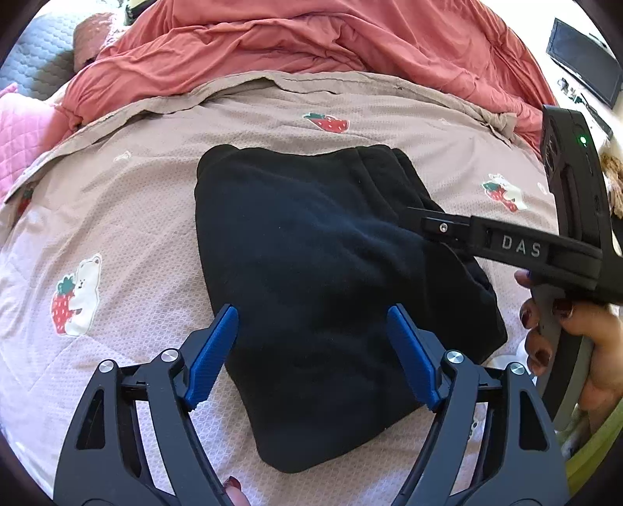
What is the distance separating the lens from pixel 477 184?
281 millimetres

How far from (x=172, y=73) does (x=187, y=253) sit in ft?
1.201

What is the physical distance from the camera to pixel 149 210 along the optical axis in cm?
21.1

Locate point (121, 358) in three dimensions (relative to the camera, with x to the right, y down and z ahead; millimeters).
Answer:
(-152, 88, 132)

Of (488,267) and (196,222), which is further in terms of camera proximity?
(488,267)

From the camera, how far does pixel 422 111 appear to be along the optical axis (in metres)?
0.374

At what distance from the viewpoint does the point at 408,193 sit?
0.180 m

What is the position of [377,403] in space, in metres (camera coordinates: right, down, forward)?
(0.036, 0.084, 0.108)

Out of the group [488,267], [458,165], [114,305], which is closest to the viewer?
[114,305]

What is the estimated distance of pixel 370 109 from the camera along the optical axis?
1.146ft

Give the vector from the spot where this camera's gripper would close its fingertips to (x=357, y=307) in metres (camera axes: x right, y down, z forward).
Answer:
(0.026, -0.002, 0.000)

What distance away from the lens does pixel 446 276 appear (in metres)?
0.134

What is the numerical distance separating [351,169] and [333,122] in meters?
0.156

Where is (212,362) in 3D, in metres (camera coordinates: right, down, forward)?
(-0.038, 0.044, 0.079)

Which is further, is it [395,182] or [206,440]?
[395,182]

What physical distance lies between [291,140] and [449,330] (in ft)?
0.865

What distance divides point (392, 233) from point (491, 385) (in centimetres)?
11.0

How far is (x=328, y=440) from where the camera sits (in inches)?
3.69

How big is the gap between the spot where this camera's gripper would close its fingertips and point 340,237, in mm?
48

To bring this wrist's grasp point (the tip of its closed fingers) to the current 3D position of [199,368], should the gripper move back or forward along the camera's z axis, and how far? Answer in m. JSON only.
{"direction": "back", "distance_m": 0.062}

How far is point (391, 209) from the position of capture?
0.171m

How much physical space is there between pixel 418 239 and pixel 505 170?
0.374 m

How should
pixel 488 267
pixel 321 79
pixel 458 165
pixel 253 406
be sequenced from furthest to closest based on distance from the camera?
1. pixel 321 79
2. pixel 458 165
3. pixel 488 267
4. pixel 253 406

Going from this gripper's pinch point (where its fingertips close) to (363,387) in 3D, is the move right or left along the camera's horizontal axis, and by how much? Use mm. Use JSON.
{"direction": "right", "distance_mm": 29}

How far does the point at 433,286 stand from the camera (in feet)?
0.443

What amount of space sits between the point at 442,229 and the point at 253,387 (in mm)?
140
